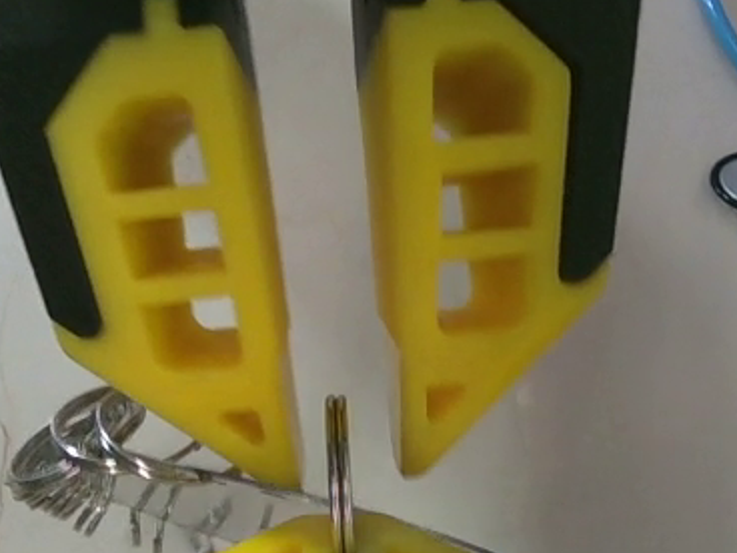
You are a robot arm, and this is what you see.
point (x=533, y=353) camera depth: 9.9 cm
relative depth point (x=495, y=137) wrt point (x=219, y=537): -18.4 cm
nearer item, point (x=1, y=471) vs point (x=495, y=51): Point (x=495, y=51)
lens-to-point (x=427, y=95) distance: 8.4 cm
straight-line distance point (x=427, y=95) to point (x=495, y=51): 0.8 cm
